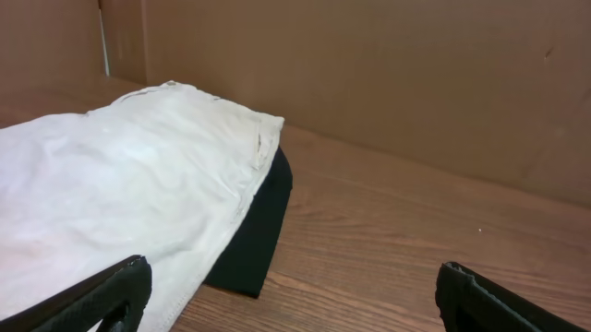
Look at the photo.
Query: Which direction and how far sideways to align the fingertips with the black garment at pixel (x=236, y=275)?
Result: Left 0.057 m
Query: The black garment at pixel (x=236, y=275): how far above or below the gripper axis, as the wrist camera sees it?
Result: Down 0.145 m
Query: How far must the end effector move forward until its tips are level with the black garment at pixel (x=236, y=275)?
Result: About 0.139 m
